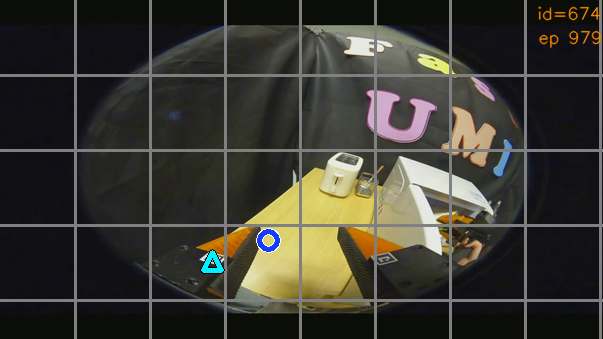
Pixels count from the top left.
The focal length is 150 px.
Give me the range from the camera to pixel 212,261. 5.7 cm
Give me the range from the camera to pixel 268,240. 36.4 cm
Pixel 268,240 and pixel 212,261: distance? 35.0 cm
